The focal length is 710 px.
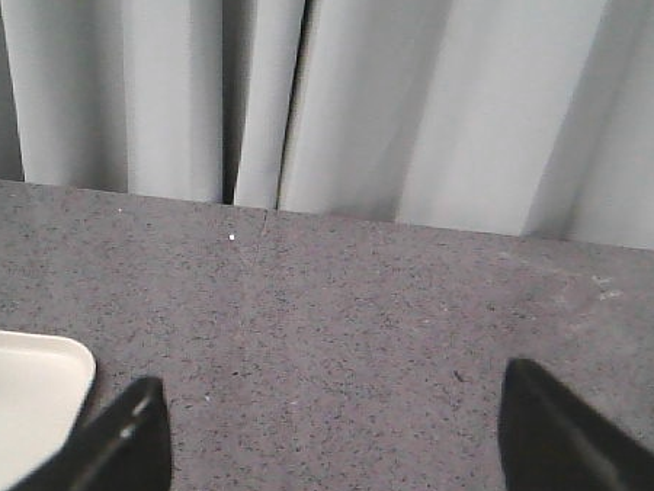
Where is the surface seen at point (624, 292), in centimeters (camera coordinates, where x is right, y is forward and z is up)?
(26.0, 63.1, -4.1)

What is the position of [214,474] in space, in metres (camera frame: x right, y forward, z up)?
(-0.069, 0.446, -0.141)

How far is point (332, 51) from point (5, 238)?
31.5 cm

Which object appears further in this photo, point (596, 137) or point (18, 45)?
point (596, 137)

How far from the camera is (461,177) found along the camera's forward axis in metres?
0.68

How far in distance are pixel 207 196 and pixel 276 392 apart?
9.63 inches

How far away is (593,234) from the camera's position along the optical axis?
71.8 centimetres

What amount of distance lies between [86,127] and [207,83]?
13.9cm

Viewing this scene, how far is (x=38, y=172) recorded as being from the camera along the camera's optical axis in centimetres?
67.5

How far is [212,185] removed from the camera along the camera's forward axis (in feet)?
2.21

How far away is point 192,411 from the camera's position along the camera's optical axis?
1.580 ft

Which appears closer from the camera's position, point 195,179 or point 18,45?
point 18,45

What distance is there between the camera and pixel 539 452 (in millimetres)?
96

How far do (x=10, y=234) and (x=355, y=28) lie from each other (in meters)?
0.34

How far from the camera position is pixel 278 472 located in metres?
0.45

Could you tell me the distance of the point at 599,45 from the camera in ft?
1.90

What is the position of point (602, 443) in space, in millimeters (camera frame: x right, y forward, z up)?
(33, 86, -23)

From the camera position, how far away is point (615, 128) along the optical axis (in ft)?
2.14

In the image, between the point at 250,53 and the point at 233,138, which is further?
the point at 233,138

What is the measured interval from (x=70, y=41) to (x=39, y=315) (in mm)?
238

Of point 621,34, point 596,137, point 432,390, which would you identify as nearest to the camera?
point 432,390

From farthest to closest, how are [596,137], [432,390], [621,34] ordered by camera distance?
[596,137] > [621,34] > [432,390]
